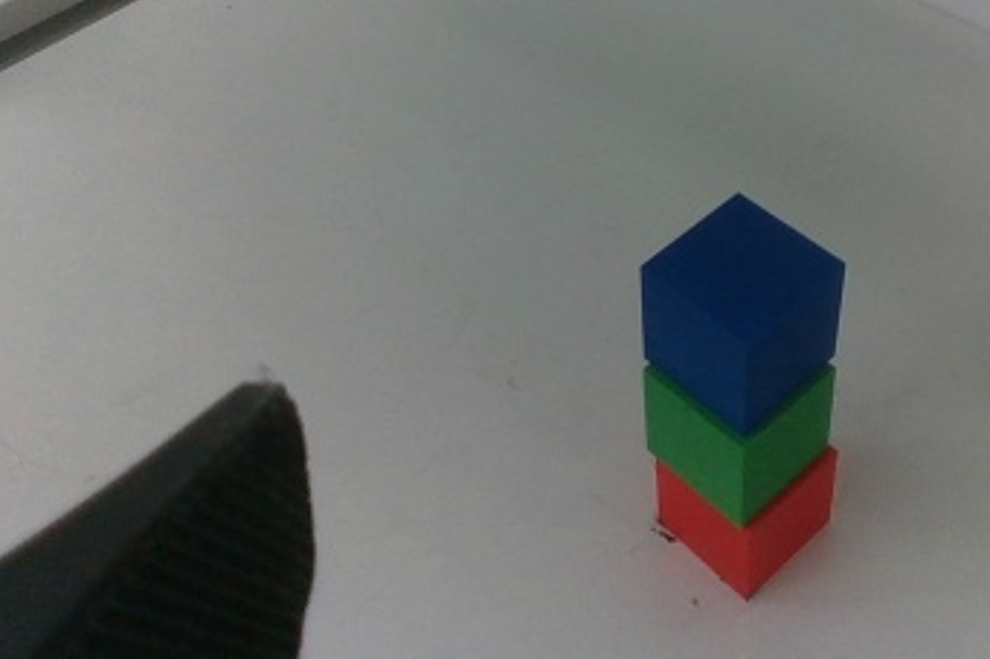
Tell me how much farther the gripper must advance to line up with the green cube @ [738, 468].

11.1 inches.

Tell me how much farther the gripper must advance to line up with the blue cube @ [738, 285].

11.0 inches.

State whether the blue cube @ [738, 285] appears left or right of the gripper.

Right.

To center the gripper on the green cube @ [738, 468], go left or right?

Right.

